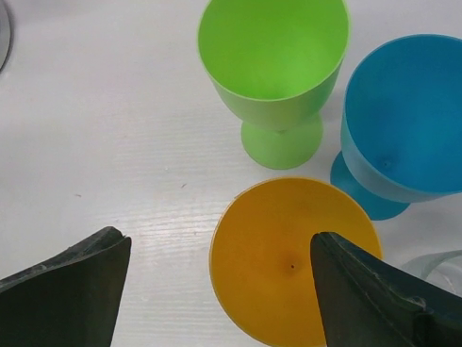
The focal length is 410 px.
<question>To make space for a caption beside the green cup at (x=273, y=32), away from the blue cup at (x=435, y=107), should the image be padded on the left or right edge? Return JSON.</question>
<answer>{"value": "left"}</answer>
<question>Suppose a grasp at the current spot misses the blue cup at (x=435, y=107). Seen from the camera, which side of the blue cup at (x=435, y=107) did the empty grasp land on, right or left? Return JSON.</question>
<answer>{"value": "left"}</answer>
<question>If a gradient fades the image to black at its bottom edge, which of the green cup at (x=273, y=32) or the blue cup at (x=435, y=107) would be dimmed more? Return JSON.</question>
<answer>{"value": "the blue cup"}</answer>
